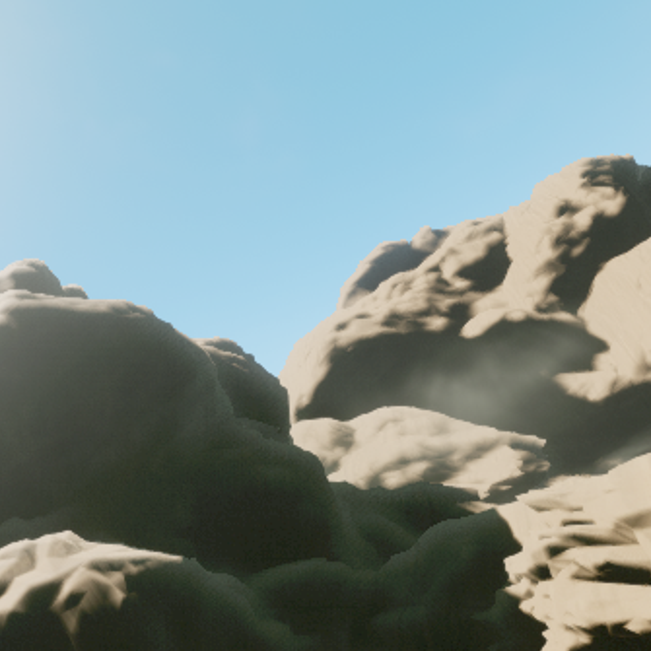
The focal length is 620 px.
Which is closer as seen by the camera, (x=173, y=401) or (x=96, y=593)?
(x=96, y=593)

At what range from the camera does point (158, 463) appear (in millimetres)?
28964

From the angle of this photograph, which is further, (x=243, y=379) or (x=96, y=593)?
(x=243, y=379)

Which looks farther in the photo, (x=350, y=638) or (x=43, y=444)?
(x=43, y=444)

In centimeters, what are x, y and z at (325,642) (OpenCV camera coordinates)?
(-32, 896, 1999)

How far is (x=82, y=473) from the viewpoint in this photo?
1027 inches

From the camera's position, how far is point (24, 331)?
29064mm

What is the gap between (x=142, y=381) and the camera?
2920 cm

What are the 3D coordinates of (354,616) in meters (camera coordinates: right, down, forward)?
(0.60, 9.59, 23.35)

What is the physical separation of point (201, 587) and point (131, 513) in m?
9.20

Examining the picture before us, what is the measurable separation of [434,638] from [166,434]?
47.7 ft

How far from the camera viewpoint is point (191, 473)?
29067 millimetres

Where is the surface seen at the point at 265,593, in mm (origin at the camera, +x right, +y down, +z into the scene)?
(-2198, 8345, 21311)

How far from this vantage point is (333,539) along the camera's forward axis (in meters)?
27.9

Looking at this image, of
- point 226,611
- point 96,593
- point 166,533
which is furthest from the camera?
point 166,533

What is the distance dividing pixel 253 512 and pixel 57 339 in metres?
12.7

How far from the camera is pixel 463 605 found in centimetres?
2027

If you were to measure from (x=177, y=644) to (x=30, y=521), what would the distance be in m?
10.1

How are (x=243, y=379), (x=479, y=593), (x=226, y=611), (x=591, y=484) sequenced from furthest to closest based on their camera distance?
(x=243, y=379) > (x=479, y=593) > (x=591, y=484) > (x=226, y=611)

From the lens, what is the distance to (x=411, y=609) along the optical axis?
71.5 ft

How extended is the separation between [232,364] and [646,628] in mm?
46464

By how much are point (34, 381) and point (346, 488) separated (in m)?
19.7

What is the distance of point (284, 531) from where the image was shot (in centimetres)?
2585
